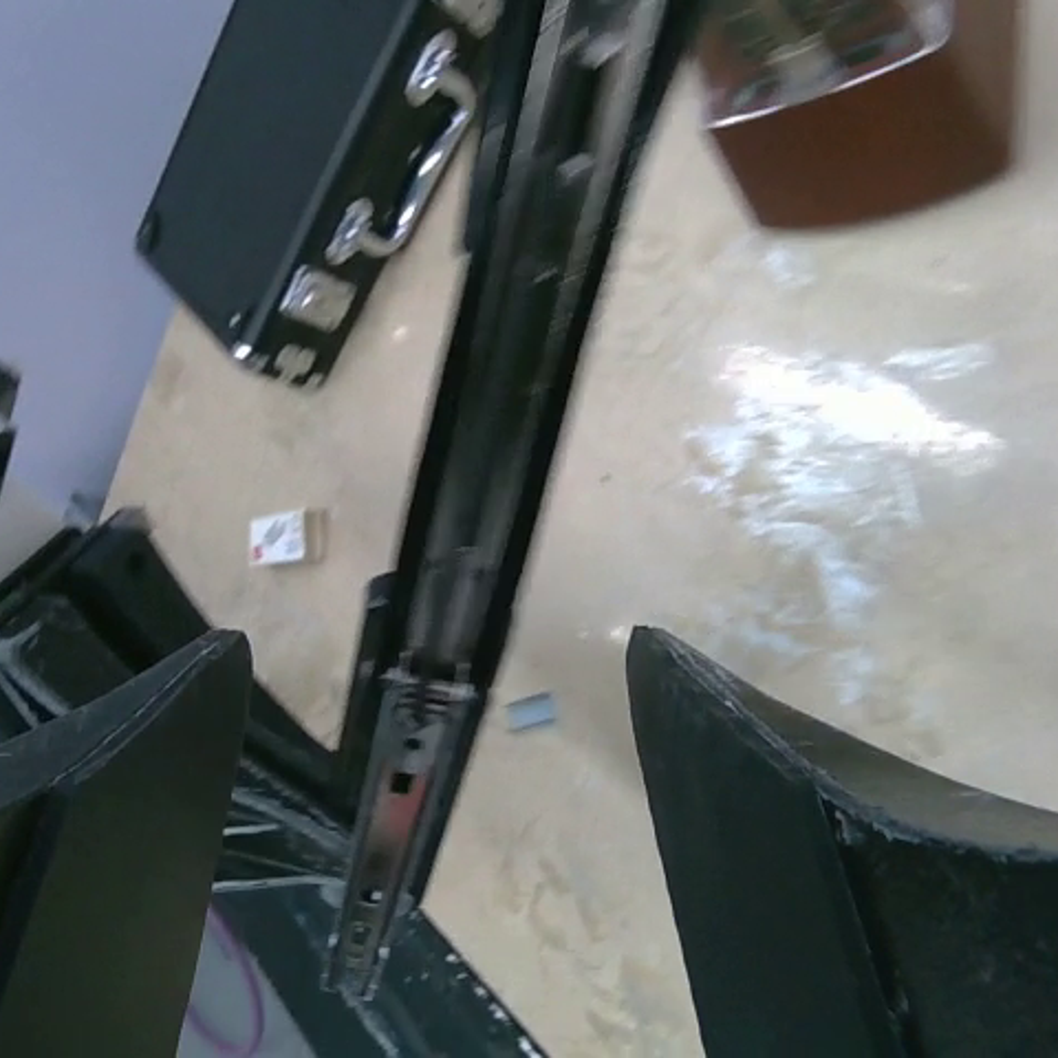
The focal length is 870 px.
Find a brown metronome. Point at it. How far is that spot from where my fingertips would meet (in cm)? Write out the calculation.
Where the fingertips would meet: at (434, 647), depth ≈ 14.9 cm
Brown metronome: at (854, 111), depth ≈ 27.9 cm
Ahead = object depth − fingertip depth = 27.9 − 14.9 = 13.0 cm
Right of the fingertips ≈ 13.5 cm
Down from the fingertips ≈ -15.8 cm
Straight-line distance = √(ahead² + right² + down²) = √(13.0² + 13.5² + (-15.8)²) = 24.5 cm
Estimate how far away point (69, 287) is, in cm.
68.3
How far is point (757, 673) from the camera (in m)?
0.336
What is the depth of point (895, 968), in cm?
6.2
